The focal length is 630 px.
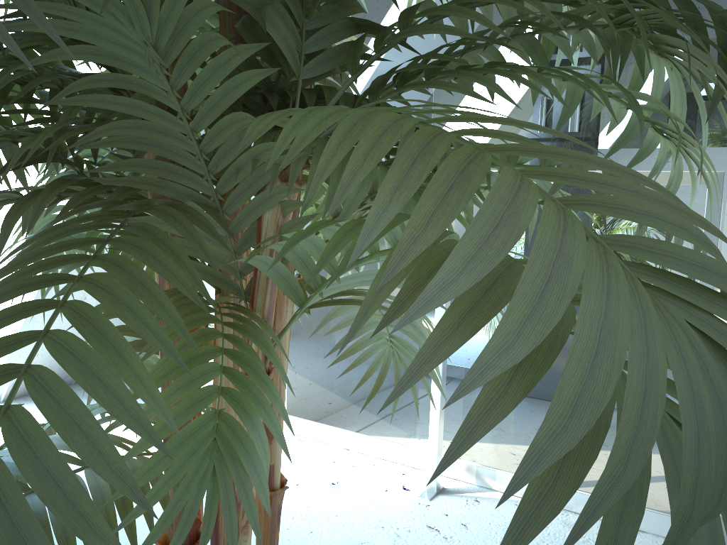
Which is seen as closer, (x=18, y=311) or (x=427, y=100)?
(x=18, y=311)

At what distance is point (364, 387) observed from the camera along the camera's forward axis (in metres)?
1.93

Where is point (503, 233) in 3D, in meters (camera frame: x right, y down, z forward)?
(0.04, -0.01, 0.20)

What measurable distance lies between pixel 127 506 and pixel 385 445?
58.1 inches

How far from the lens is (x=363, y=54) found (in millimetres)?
560

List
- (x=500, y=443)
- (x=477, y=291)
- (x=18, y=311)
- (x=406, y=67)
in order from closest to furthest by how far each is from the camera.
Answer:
(x=477, y=291) → (x=18, y=311) → (x=406, y=67) → (x=500, y=443)

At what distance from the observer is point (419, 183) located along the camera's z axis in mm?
226

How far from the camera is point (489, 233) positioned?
0.20 meters

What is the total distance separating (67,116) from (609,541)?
0.47 meters

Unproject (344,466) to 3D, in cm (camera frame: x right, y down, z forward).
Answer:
(-6, 57, 185)

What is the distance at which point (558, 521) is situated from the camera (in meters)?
1.57

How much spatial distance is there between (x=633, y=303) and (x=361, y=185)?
0.94ft

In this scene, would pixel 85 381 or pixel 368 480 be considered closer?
pixel 85 381

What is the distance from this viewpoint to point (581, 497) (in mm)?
1604

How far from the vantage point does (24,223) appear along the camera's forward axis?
0.59 m

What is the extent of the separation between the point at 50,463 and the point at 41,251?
0.60 ft

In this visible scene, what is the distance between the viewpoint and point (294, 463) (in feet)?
6.09

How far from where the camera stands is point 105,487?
0.49 meters

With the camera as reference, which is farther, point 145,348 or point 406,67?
point 406,67

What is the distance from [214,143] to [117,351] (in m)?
0.17

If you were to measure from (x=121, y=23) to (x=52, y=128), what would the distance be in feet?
0.42

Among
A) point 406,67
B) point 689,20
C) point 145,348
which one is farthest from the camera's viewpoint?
point 689,20

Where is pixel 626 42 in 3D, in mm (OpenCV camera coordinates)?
(235, -205, 563)
